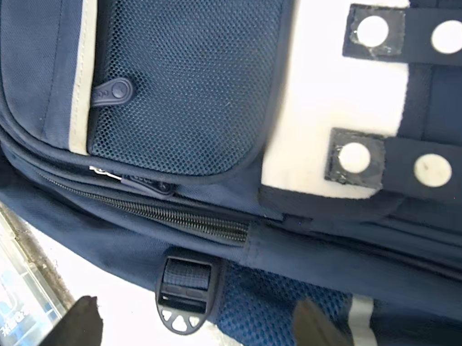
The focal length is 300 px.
- In image terms, is the white patch pocket at (335, 91) left of the end effector?
Options: Yes | No
- No
- How far is the strap buckle at (184, 298) displaced sideways from the gripper fingers, in meters?
- left by 0.006 m
- How far past the fingertips, in the pointing direction, is the white patch pocket at (335, 91)?
Options: 0.106 m | 0.074 m
- 0.074 m
- Tool tip moves 0.02 m along its heading. Still short of the strap buckle at (184, 298) afterwards?
Options: Yes | No
- Yes
